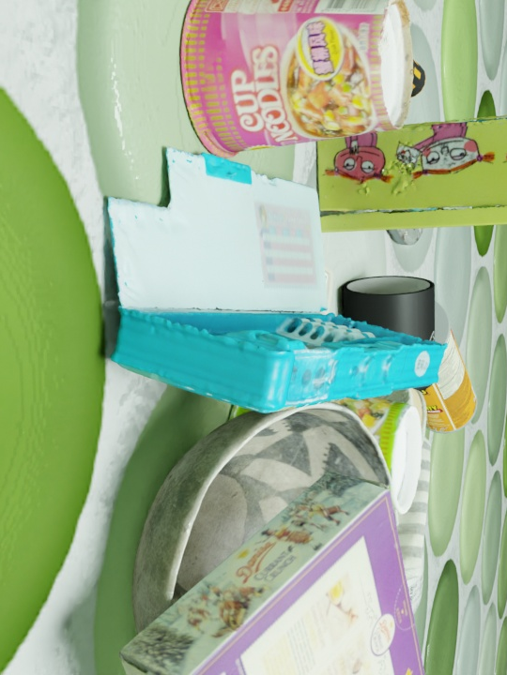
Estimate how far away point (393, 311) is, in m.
0.722
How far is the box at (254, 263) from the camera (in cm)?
48.7
